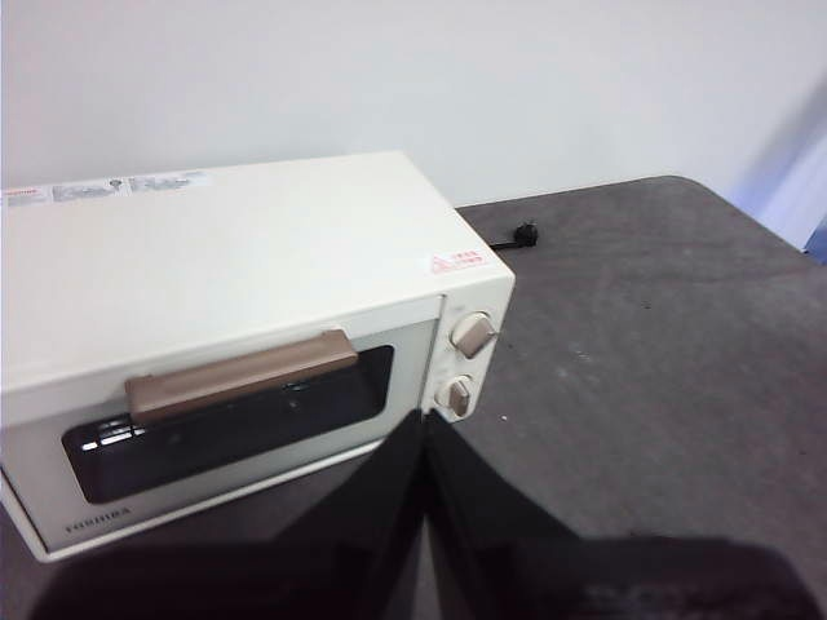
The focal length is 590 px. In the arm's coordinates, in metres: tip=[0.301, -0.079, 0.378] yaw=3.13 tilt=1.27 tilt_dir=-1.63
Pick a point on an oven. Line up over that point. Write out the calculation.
Oven: at (246, 311)
Spot straight below the gripper: below the image
Offset right in the image: about -0.096 m
Offset up in the image: about 0.216 m
Image right, in the arm's axes = (cos(yaw), sin(yaw)) = (cos(3.13), sin(3.13)) = (-1.000, 0.012)
Image up, in the arm's axes = (-sin(yaw), cos(yaw)) = (-0.012, -1.000)
Move = offset right * image right + offset up * image up = -0.096 * (-1.000, 0.012) + 0.216 * (-0.012, -1.000) = (0.093, -0.217) m
Goal = tip + move = (0.301, -0.079) + (0.093, -0.217) = (0.394, -0.296) m
Length of the move = sqrt(0.093^2 + (-0.217)^2) = 0.236 m
Lined up before moving (within 0.02 m)? 0.236 >= 0.02, so no
